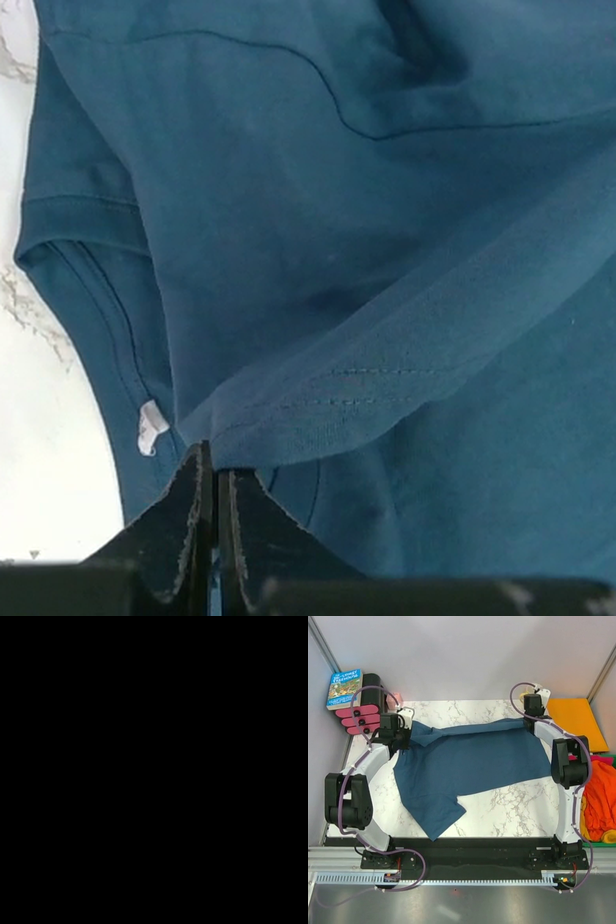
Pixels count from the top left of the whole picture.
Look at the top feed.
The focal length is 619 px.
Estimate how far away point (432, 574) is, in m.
0.238
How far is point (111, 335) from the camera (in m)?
0.249
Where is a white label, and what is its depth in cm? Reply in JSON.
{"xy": [150, 426], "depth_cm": 24.9}
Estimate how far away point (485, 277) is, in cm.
17.0
